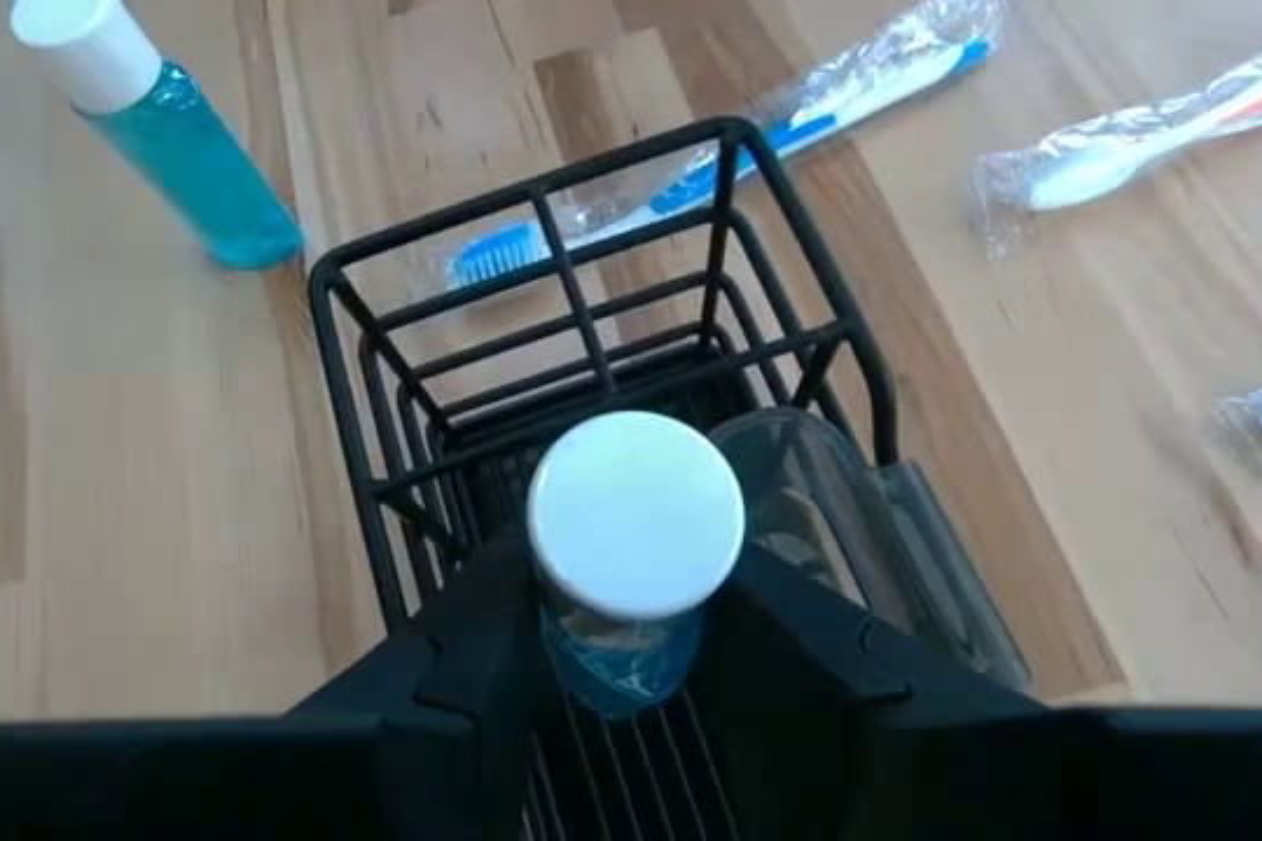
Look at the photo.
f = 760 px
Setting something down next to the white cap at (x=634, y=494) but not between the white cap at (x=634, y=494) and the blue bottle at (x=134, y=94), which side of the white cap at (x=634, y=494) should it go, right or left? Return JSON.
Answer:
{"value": "right"}
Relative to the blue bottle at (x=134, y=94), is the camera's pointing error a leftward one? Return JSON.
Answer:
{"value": "no"}
